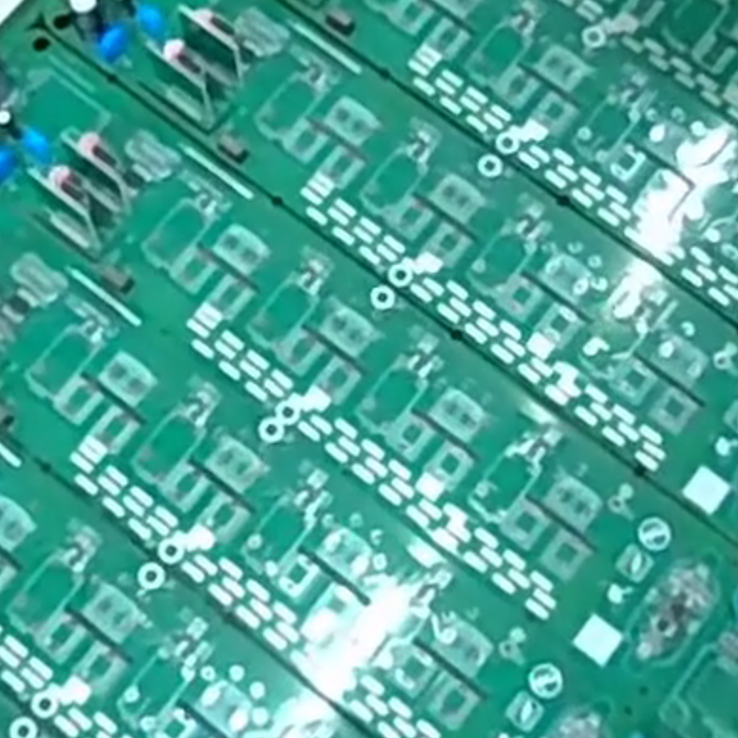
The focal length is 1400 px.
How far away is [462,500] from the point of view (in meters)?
0.37

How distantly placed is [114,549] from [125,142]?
0.371ft

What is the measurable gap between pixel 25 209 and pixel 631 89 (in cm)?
17.2

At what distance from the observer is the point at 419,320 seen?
37.8cm

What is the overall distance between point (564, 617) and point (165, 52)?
0.619ft

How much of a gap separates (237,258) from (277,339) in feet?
0.09

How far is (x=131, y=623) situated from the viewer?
0.36 m

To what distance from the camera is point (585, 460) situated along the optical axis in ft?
1.21

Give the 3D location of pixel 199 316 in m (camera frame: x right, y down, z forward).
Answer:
(-0.046, -0.014, 0.378)

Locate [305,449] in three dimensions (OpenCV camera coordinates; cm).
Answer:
(-1.7, 2.1, 36.9)

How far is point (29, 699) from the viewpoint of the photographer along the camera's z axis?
35.2 centimetres

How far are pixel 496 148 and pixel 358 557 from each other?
0.12 m

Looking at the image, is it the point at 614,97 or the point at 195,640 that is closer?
the point at 195,640

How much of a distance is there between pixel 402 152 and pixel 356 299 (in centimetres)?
4.5

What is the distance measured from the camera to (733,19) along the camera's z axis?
0.40 metres

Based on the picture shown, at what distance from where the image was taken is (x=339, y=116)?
39.3 cm

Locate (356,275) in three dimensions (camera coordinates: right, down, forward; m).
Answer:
(-0.003, -0.026, 0.381)

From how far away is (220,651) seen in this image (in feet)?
1.17

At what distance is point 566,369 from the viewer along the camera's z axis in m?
0.38
